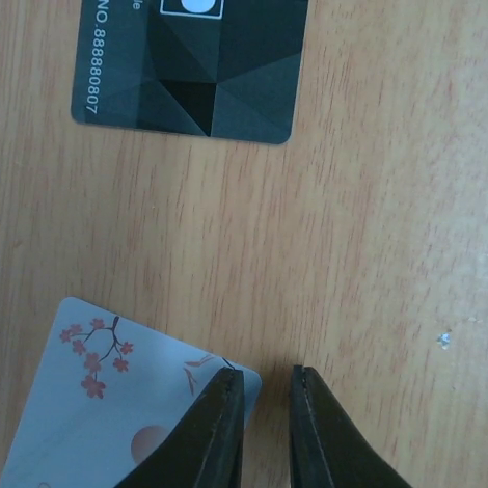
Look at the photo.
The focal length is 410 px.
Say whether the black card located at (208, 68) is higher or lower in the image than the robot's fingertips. Higher.
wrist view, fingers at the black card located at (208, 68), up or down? up
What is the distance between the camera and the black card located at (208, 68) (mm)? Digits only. 96
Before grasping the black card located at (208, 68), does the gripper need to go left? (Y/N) Y.
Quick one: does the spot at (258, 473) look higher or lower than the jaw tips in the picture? Lower.
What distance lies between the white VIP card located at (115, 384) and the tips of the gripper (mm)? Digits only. 39
